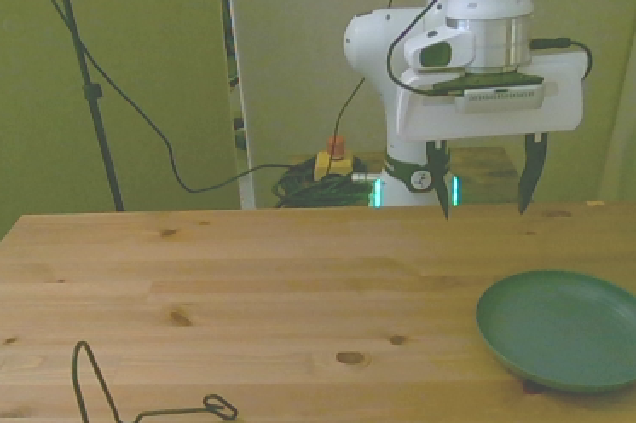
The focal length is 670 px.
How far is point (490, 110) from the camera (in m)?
0.70
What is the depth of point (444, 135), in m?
0.72
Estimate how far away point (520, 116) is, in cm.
70.4
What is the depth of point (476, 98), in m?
0.70
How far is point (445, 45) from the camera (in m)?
0.66
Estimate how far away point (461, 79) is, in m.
0.69
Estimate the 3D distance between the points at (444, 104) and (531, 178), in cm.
13.3
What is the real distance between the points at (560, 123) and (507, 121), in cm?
5.6
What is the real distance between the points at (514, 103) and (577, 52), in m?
0.08
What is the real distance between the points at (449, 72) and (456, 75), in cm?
0.8
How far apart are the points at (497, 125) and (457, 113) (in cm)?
4.4
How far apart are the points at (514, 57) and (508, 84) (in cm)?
4.1
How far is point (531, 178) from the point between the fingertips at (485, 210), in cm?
6.3
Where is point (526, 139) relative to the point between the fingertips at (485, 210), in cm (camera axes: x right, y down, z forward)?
3.2, -7.4, -5.0
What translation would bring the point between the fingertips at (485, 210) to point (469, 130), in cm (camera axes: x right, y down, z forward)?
-3.2, -8.1, -6.1
